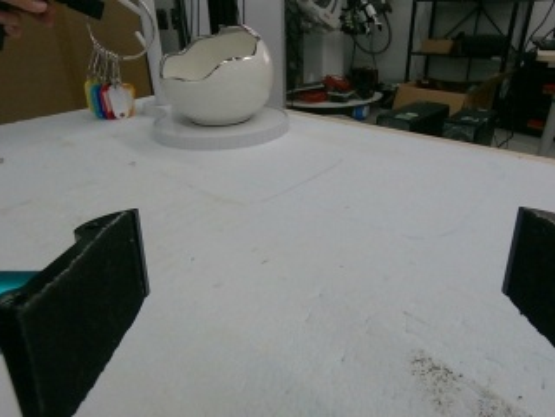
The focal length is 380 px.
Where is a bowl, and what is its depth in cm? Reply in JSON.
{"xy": [215, 73], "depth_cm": 39.1}
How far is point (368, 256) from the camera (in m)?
0.23
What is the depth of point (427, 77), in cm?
304.1
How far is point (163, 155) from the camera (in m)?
0.40
